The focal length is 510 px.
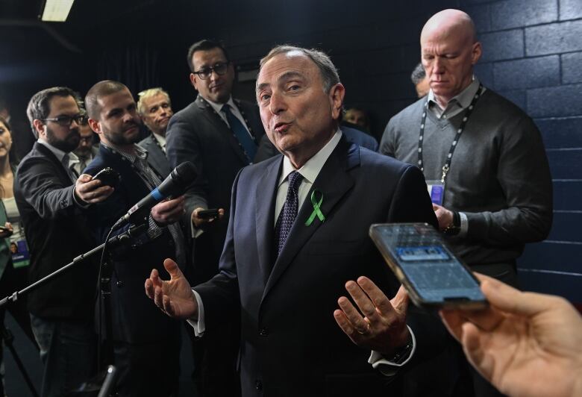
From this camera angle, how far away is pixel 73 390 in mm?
1198

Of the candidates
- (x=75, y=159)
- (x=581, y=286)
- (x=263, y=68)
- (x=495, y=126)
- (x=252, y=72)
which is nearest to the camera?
(x=263, y=68)

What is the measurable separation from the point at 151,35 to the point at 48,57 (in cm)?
117

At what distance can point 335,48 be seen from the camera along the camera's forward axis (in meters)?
4.56

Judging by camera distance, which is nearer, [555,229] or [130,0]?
[555,229]

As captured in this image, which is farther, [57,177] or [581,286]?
[581,286]

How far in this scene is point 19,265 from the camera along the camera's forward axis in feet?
9.14

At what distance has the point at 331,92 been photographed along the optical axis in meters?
1.44

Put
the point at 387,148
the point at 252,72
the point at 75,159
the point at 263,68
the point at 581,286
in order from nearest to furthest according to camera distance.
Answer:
the point at 263,68 → the point at 387,148 → the point at 75,159 → the point at 581,286 → the point at 252,72

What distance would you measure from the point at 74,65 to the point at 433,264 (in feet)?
19.2

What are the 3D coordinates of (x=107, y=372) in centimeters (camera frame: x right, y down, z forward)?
(-45, 42, 124)

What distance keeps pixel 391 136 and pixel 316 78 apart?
0.84 meters

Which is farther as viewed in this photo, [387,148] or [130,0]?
[130,0]

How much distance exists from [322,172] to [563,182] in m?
2.78

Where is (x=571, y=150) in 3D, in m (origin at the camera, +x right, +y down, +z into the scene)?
(1.90, -0.32, 3.42)

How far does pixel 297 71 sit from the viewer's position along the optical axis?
140cm

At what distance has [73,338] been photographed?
2.42m

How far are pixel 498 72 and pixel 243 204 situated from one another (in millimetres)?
2868

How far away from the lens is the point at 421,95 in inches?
137

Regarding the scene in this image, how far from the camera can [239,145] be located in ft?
8.57

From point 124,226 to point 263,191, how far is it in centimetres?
65

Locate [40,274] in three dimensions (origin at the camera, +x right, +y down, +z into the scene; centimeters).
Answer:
(-117, 36, 237)

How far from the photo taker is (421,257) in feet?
2.32
